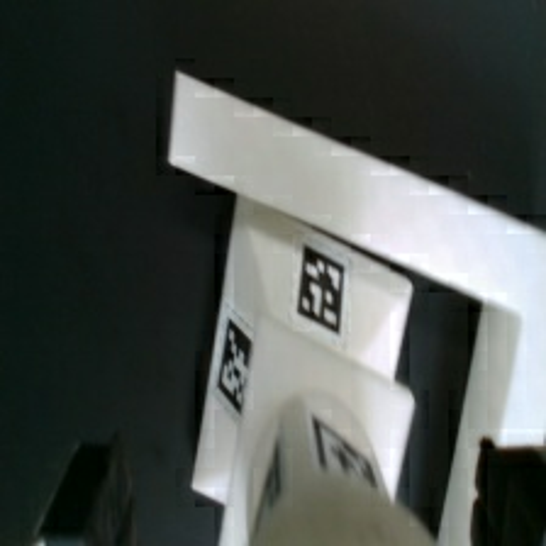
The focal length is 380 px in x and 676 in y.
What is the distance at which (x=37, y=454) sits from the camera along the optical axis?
0.644 feet

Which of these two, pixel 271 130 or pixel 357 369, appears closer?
pixel 357 369

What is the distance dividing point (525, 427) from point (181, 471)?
161mm

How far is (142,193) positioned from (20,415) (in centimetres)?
9.0

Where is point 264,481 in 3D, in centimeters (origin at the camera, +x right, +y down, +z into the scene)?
(-0.4, 3.8, 12.2)

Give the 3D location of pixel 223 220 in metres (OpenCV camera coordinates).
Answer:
(-0.026, -0.013, 0.185)

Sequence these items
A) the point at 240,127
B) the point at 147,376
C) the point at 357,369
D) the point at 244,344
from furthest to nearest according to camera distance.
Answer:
the point at 147,376 → the point at 244,344 → the point at 240,127 → the point at 357,369

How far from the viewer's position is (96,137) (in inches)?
7.11

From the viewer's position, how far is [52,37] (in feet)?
0.577

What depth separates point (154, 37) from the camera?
177 mm

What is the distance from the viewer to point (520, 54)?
18.0 centimetres

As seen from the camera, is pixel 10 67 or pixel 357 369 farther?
pixel 10 67

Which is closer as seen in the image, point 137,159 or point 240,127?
point 240,127

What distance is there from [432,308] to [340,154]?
0.246 ft

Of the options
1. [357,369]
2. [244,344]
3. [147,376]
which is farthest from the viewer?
[147,376]

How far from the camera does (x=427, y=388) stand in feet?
0.641

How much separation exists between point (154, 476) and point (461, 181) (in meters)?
0.173

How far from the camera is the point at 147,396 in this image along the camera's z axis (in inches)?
7.63

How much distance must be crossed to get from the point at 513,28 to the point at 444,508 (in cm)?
13.7

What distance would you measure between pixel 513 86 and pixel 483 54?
0.017m

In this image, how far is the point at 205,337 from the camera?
0.191 meters

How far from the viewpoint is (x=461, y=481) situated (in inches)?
7.49

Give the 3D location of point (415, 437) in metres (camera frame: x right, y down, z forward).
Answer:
(0.071, 0.049, 0.198)
